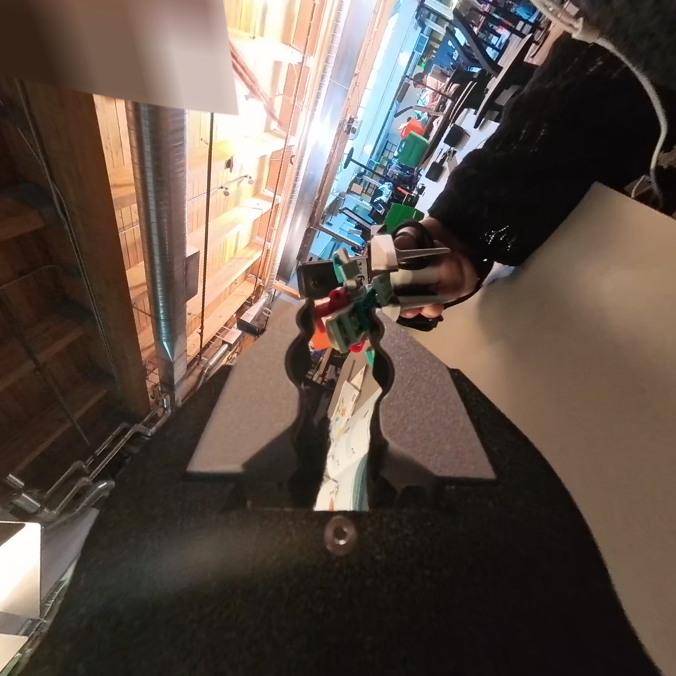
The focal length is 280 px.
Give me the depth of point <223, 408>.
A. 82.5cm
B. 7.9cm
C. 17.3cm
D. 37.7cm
B
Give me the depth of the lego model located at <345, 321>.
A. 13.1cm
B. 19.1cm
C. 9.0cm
A
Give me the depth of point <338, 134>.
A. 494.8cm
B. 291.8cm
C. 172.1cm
A
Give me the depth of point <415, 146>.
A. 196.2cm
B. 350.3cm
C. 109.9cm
B
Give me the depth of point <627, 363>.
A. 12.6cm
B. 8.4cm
A
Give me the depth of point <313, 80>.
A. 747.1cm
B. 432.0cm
B
